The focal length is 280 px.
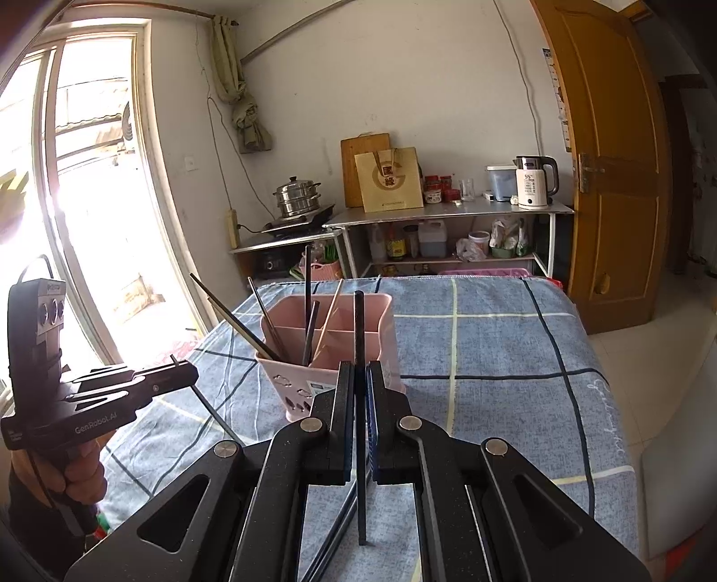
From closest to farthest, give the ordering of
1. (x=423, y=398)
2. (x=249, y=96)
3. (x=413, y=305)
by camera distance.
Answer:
(x=423, y=398)
(x=413, y=305)
(x=249, y=96)

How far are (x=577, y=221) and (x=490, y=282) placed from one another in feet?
2.875

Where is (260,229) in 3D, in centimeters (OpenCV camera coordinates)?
(-65.5, -48.8, 176.5)

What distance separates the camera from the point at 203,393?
0.411m

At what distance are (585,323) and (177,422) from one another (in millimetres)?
1763

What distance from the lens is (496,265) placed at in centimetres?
141.0

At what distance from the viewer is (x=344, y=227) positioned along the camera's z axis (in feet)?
4.287

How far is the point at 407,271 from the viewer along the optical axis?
1715 millimetres

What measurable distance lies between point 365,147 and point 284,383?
1543 millimetres

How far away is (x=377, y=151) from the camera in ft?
4.042

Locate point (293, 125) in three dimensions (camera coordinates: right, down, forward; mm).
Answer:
(-414, -1157, 1522)

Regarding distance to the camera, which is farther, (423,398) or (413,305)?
(413,305)

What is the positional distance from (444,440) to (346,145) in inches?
68.38

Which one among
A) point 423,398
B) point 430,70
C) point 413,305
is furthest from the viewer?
point 430,70

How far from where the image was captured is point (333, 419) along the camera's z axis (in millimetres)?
82

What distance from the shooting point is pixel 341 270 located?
1425mm

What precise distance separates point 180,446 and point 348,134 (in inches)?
67.70

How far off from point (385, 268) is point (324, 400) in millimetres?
1641

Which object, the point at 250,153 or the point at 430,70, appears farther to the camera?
the point at 250,153

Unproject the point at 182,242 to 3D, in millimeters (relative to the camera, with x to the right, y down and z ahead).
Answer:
(-946, -316, 1265)

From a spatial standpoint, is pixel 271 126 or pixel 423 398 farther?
pixel 271 126

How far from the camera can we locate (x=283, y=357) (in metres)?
0.337

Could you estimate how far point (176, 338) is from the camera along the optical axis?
2.098m
